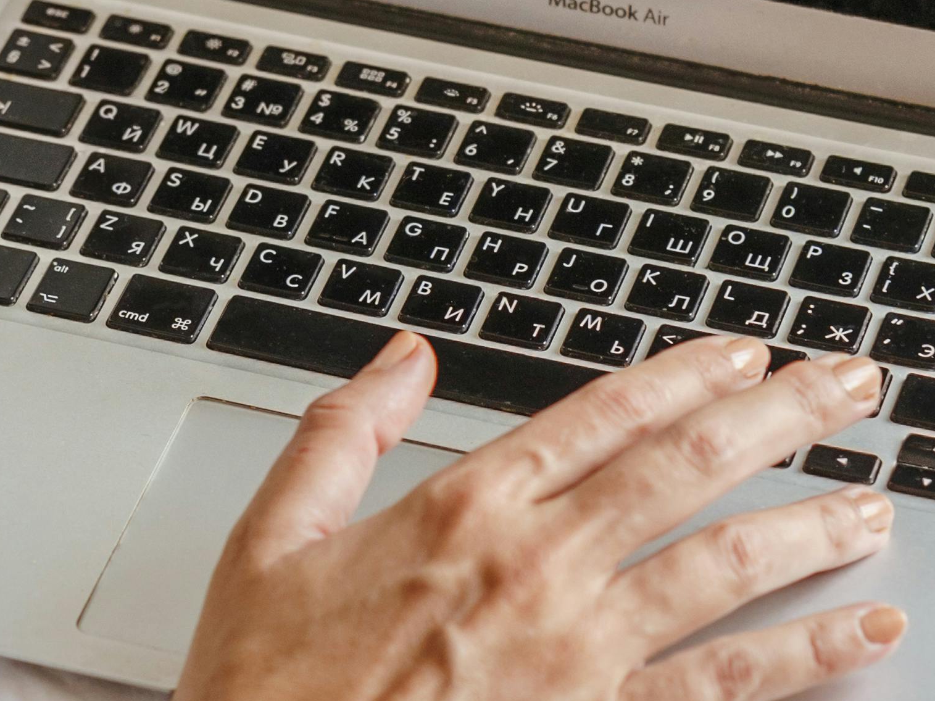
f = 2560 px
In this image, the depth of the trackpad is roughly 58.0 centimeters.
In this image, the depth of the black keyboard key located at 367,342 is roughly 60.2 centimeters.
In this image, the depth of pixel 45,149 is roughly 63.8 centimeters.
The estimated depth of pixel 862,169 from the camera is 62.7 centimeters.
